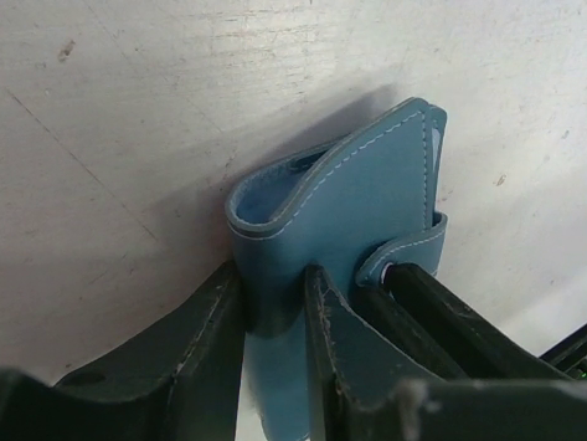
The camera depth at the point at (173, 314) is 0.102 m.
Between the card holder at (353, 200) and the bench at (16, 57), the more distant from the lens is the card holder.
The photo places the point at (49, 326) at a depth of 0.124 m.
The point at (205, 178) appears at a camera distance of 0.129 m.
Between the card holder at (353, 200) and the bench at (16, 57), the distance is 0.085 m.
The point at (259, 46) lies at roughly 0.118 m from the camera.
